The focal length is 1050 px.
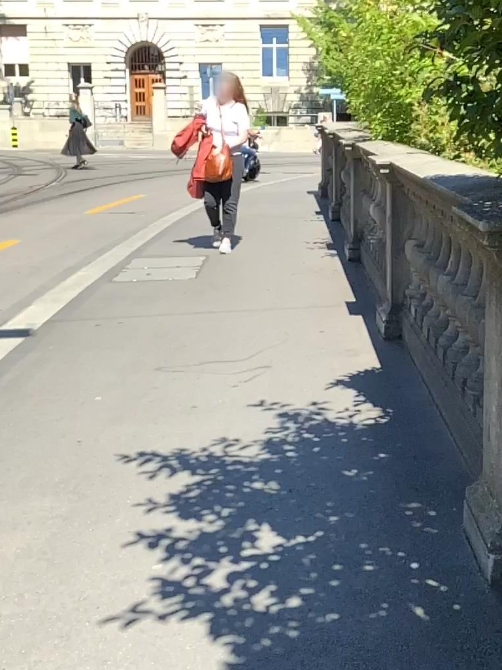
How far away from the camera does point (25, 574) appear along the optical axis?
331cm

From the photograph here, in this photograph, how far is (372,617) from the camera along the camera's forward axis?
285 cm

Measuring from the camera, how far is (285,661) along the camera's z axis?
8.72 ft

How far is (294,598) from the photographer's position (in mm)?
2996

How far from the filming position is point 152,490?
3.94 meters

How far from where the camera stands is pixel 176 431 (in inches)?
181

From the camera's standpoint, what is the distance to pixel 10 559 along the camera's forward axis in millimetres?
3426

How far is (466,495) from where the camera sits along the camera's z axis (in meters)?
3.33

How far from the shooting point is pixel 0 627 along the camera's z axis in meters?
2.97
